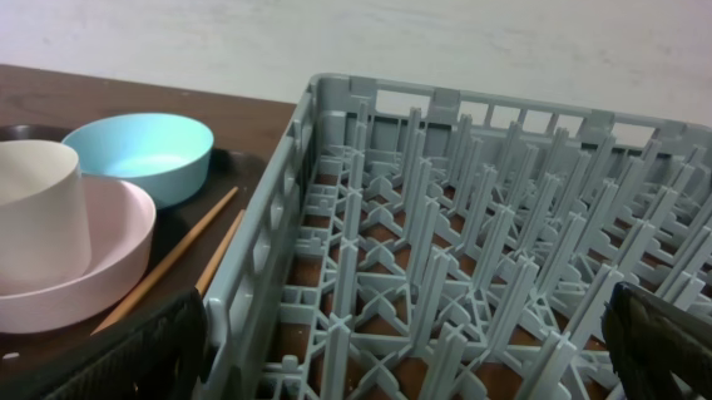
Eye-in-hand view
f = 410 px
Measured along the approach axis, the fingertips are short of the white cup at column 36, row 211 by 5 in.
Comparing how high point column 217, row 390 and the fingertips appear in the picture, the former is lower.
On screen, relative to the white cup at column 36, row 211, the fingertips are lower.
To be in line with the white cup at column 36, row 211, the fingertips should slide 8 in to the left.
